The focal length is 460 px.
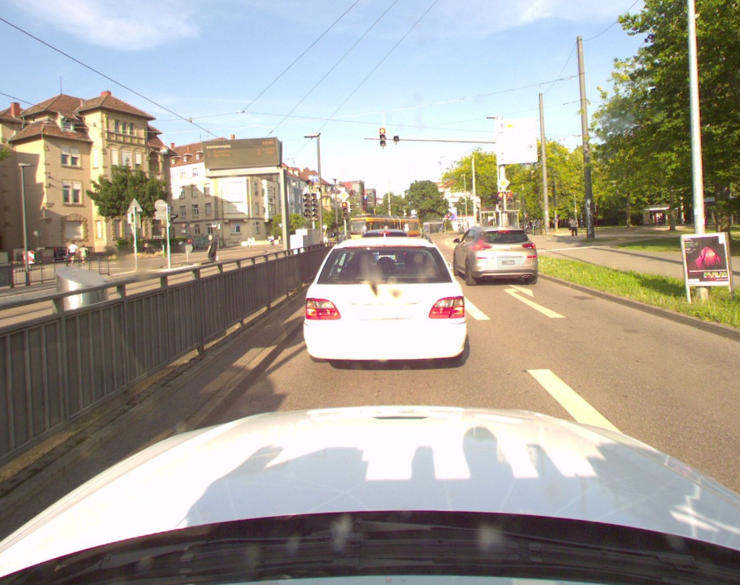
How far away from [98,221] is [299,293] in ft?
159

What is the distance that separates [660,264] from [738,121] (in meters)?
6.64

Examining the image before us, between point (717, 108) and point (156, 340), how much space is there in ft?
57.8

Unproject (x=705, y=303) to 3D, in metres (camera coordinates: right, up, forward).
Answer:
(5.67, -0.17, 7.67)

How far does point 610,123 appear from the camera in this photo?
23087 mm

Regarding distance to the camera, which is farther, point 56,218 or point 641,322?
point 56,218

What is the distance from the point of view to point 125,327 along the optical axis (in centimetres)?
383

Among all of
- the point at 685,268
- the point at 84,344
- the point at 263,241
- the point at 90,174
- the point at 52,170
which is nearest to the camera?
the point at 84,344

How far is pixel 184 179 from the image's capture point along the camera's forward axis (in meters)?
78.6

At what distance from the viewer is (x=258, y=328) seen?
269 inches

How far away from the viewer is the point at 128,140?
166 ft

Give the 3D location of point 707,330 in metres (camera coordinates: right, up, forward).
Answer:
(4.89, -0.52, 6.62)

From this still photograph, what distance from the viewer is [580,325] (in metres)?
7.18

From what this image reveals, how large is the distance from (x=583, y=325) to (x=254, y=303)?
5.14 m

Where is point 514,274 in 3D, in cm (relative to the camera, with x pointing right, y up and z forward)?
(376, 51, 1185)

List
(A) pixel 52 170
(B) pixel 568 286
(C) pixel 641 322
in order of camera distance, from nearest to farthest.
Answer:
(C) pixel 641 322 → (B) pixel 568 286 → (A) pixel 52 170

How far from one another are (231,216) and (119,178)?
3408 centimetres

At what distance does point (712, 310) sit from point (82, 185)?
56.1 m

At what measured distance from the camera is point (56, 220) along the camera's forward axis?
153 feet

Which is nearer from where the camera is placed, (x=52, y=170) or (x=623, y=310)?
(x=623, y=310)

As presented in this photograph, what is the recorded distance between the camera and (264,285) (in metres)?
7.90

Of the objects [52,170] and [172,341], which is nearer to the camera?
[172,341]

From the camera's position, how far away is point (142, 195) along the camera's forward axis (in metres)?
42.8
